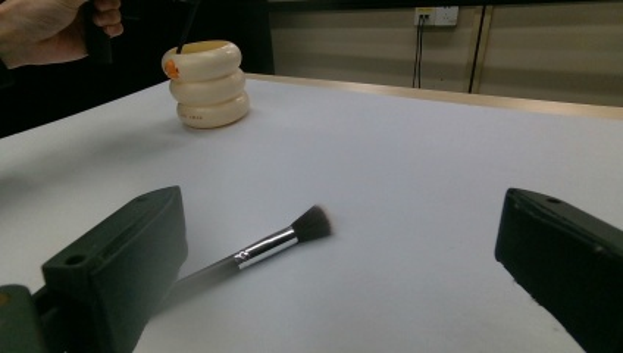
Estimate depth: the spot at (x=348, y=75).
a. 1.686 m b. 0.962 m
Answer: a
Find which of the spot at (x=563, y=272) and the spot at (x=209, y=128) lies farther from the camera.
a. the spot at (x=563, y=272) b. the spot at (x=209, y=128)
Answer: b
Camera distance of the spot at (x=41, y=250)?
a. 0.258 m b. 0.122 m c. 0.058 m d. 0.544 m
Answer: a
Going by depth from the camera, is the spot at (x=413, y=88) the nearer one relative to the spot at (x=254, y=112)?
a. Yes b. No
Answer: b
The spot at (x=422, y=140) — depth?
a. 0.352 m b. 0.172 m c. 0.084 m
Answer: a
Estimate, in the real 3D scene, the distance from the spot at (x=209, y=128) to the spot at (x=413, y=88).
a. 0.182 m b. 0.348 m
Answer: b
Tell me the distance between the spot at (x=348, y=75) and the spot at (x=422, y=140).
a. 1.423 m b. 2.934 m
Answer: a
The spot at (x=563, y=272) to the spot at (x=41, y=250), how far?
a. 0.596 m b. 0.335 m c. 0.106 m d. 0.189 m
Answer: b
